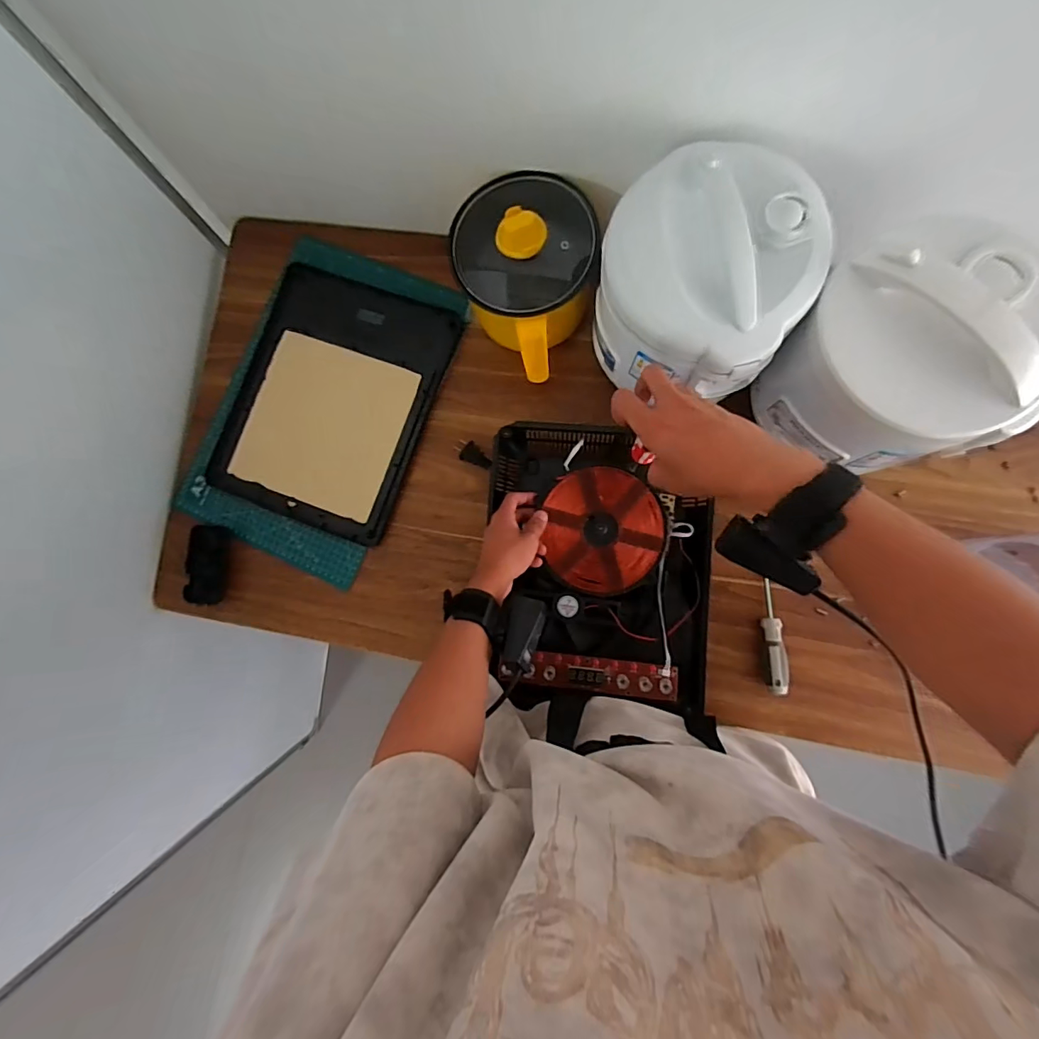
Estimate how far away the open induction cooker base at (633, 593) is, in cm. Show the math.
Edges: (604, 428), (606, 697)
Real size ~ 33.7 cm
Apparent size = sqrt((606 - 604)**2 + (697 - 428)**2) = 269 px
Focal length ~ 480 px
Depth = focal length * real size / apparent size = 480 * 33.7 / 269 = 60.1 cm
